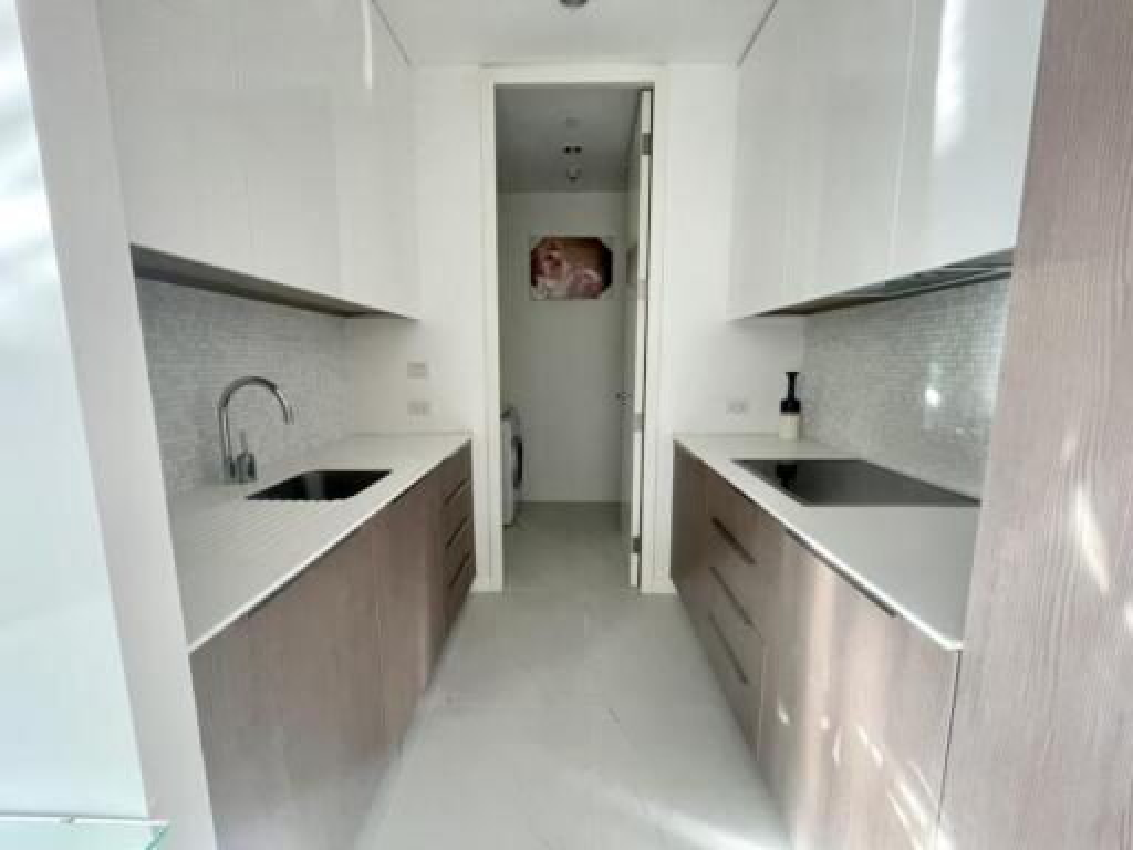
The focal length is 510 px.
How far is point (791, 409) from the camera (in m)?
2.430
